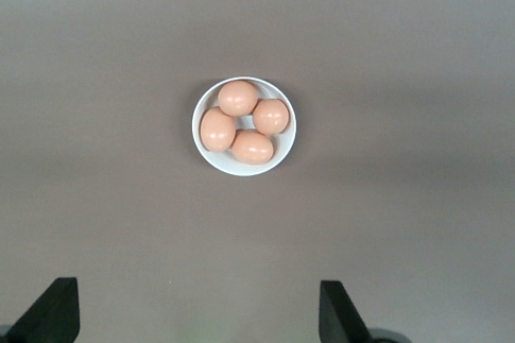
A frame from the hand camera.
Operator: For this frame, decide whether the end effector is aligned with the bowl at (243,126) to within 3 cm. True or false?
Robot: False.
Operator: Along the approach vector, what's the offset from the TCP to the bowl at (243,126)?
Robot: 343 mm.
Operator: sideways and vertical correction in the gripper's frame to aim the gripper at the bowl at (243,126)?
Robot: 31 mm to the right / 36 mm up.
